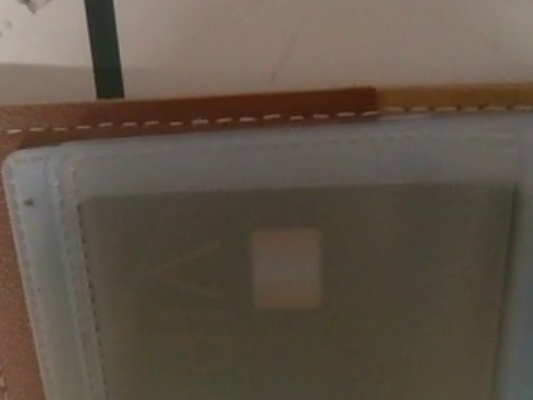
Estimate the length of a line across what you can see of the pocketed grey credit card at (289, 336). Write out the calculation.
True size ≈ 5.2 cm
Endpoints: (97, 346), (498, 327)
Size in pixels = √((498 - 97)² + (346 - 327)²) = 401 px
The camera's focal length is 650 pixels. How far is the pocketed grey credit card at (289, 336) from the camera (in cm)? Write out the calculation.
Depth = focal length × true size / size in pixels = 650 × 5.2 / 401 = 8.4 cm
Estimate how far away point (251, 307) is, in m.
0.083
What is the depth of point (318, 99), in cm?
8.1
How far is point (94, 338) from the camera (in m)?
0.088
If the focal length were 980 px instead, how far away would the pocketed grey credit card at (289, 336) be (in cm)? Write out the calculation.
Depth = focal length × true size / size in pixels = 980 × 5.2 / 401 = 12.7 cm
